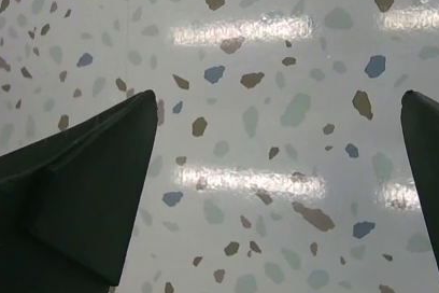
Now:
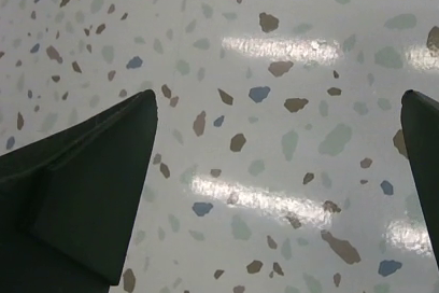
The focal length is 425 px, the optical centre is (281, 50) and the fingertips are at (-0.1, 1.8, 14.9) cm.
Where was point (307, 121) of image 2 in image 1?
[265, 95]
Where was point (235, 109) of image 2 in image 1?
[192, 93]
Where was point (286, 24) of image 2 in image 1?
out of view
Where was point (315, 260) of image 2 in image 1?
[290, 233]
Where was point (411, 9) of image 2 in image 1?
out of view
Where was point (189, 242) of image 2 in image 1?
[164, 234]
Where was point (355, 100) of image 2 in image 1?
[311, 67]
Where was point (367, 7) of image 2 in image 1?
out of view
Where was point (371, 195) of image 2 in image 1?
[337, 160]
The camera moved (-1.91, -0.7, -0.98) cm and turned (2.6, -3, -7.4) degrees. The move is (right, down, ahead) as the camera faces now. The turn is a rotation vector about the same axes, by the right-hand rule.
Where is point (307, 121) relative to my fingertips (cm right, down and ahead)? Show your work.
In image 1: (265, 95)
Lens distortion: small
With the camera's turn undone = (265, 95) rotated by (-2.6, 3, 7.4) degrees = (280, 113)
Shift in x = 280 - 307 = -27 px
Pixels from centre = 280 - 281 = -1 px
Depth = (focal length · move right - pixels from centre · move ahead) / shift = (425 · (-1.91) - (-1) · (-0.98)) / (-27) = (-811.75 - 0.98) / (-27) = -812.73 / (-27) = 30.1 cm
Right of the camera = (x - centre x) · depth / focal length = (307 - 281) · 30.1 / 425 = 1.8 cm
Down from the camera = (y - centre y) · depth / focal length = (121 - 50) · 30.1 / 425 = 5.0 cm
From the fingertips = (right, down, depth) - fingertips = (1.8, 5.0, 30.1) - (-0.1, 1.8, 14.9) = (1.9, 3.2, 15.2) cm
Between the fingers? no
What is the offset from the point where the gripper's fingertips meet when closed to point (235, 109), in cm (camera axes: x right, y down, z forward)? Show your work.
In image 1: (192, 93)
Lens distortion: small
With the camera's turn undone = (192, 93) rotated by (-2.6, 3, 7.4) degrees = (209, 102)
Shift in x = 209 - 235 = -26 px
Pixels from centre = 209 - 281 = -72 px
Depth = (focal length · move right - pixels from centre · move ahead) / shift = (425 · (-1.91) - (-72) · (-0.98)) / (-26) = (-811.75 - 70.56) / (-26) = -882.31 / (-26) = 33.9 cm
Right of the camera = (x - centre x) · depth / focal length = (235 - 281) · 33.9 / 425 = -3.7 cm
Down from the camera = (y - centre y) · depth / focal length = (109 - 50) · 33.9 / 425 = 4.7 cm
From the fingertips = (right, down, depth) - fingertips = (-3.7, 4.7, 33.9) - (-0.1, 1.8, 14.9) = (-3.6, 2.9, 19.0) cm
Between the fingers? no
